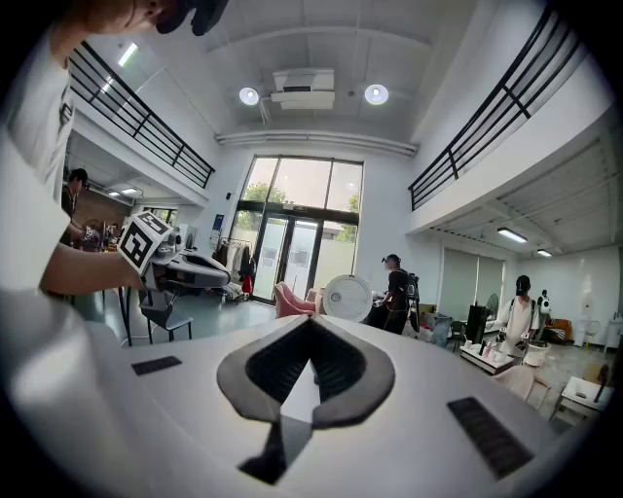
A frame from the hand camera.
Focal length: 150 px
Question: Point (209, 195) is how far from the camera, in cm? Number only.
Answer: 391.7

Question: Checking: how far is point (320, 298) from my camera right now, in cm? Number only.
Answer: 223.8

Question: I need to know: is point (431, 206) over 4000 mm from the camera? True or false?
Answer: False.

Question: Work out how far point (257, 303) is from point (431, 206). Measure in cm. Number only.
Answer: 439.4

